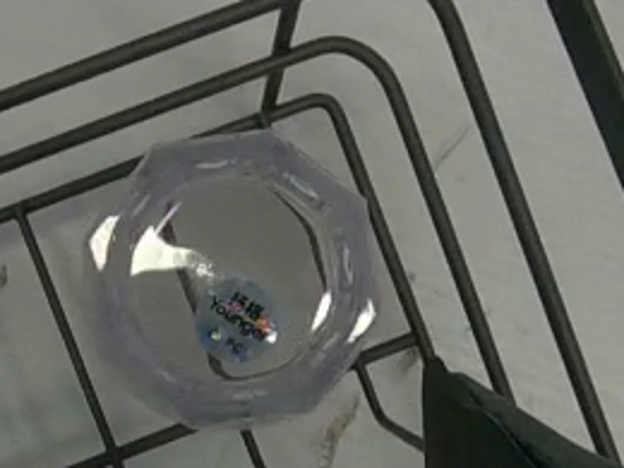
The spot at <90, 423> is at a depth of 0.23 meters.
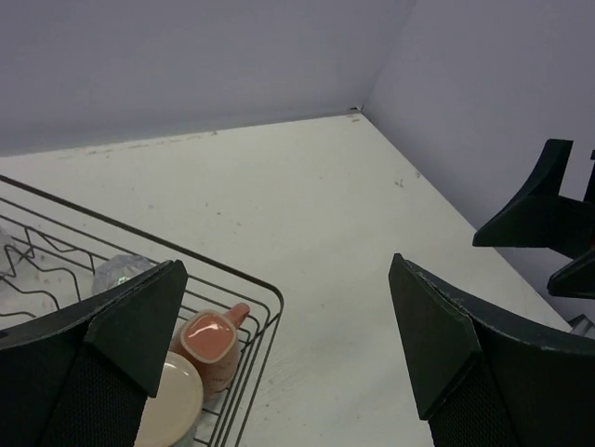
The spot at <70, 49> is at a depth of 0.52 meters.
